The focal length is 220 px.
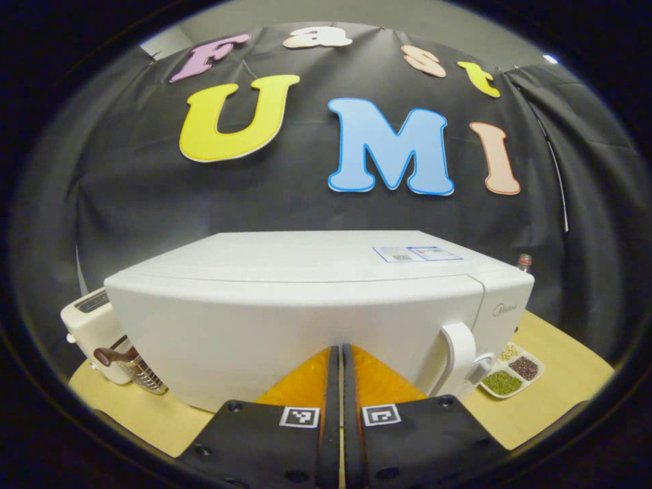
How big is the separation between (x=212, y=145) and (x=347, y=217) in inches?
16.26

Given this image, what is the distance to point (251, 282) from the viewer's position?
152mm

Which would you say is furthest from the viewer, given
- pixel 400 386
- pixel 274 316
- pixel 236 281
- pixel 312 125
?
pixel 312 125

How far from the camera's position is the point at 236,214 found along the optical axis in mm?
495

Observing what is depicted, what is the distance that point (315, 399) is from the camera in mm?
78

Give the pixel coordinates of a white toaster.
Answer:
[92, 324]

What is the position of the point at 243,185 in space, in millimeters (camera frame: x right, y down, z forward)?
(-202, -165, 486)

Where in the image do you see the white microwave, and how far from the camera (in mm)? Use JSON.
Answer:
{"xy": [319, 306], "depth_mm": 130}

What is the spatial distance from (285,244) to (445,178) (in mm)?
487

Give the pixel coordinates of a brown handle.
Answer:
[104, 357]

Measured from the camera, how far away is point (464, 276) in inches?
6.10

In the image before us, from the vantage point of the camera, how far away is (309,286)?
14.6 cm

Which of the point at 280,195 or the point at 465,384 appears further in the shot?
the point at 280,195

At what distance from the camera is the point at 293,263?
0.204 metres

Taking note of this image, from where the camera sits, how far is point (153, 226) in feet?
1.525

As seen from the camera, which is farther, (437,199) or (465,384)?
(437,199)

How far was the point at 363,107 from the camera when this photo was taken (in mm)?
475

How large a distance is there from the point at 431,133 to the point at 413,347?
0.627 metres

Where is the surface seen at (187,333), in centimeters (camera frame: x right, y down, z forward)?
(-11.0, 7.8, 13.1)

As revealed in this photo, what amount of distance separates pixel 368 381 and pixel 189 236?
0.555 meters
